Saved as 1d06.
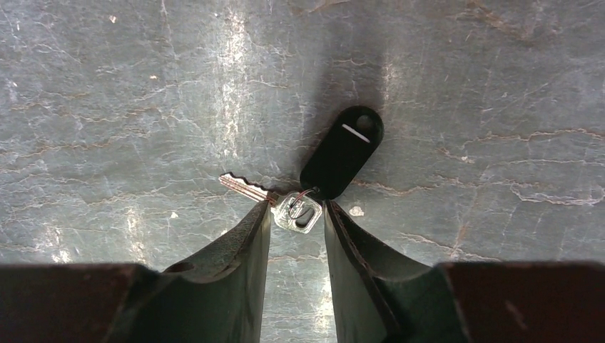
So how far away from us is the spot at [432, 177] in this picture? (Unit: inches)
5.5 inches

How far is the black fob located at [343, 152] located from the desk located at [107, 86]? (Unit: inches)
4.4 inches

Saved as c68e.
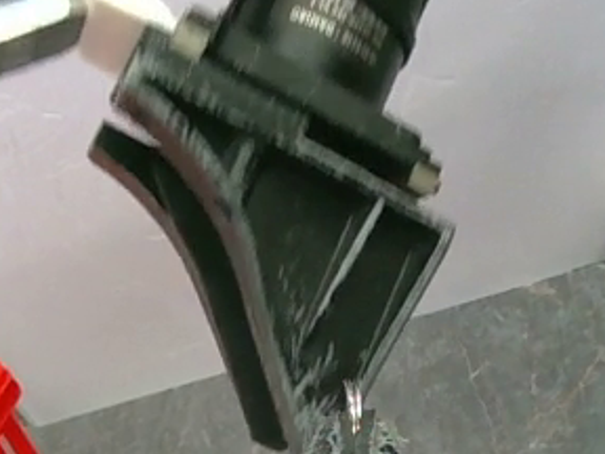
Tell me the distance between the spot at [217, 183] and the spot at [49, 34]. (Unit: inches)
2.6 inches

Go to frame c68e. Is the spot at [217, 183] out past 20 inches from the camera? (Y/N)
N

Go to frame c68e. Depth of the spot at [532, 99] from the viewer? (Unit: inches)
30.9 inches

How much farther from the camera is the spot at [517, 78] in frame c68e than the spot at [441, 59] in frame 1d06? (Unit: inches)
26.1 inches

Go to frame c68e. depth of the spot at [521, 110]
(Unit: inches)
31.2 inches

